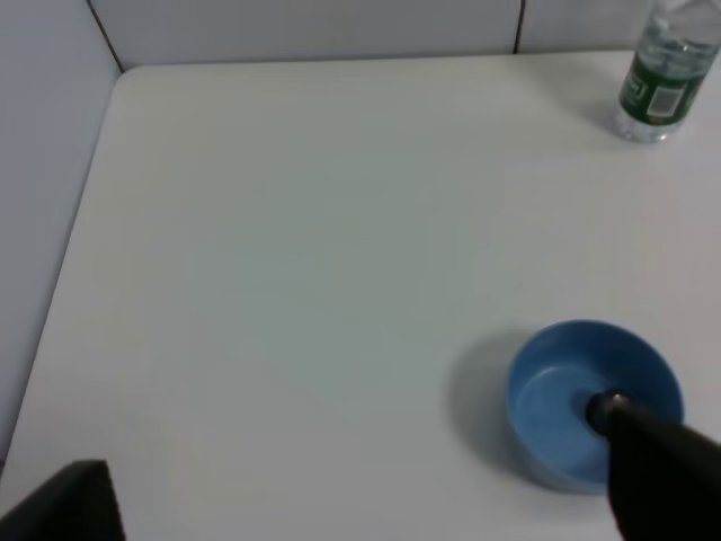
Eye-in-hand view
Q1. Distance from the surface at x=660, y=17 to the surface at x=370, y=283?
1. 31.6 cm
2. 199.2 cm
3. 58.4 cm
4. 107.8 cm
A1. 1. 31.6 cm

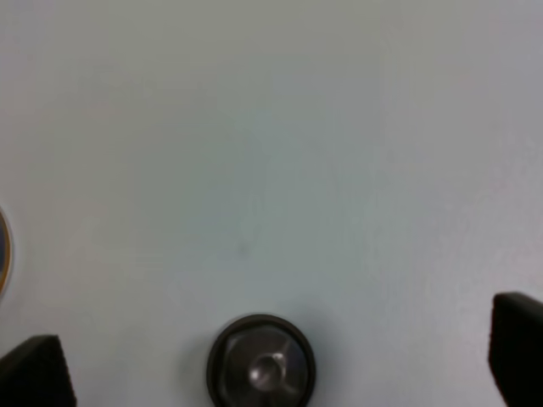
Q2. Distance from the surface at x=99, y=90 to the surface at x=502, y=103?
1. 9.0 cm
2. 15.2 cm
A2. 2. 15.2 cm

